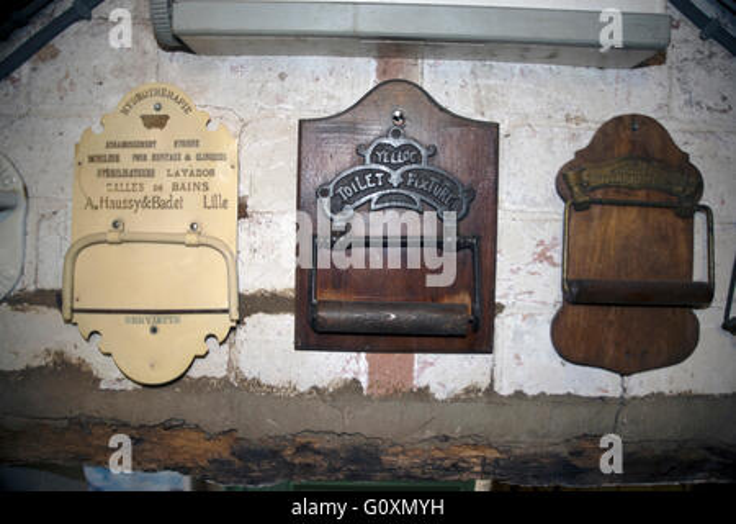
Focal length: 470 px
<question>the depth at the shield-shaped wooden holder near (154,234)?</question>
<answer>Around 42.9 cm.</answer>
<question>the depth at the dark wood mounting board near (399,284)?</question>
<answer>Around 43.4 cm.</answer>
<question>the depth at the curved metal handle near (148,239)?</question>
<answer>Around 42.9 cm.</answer>
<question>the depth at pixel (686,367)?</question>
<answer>Around 45.0 cm.</answer>
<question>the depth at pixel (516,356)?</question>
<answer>Around 44.7 cm.</answer>
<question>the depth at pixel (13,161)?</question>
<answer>Around 44.4 cm.</answer>
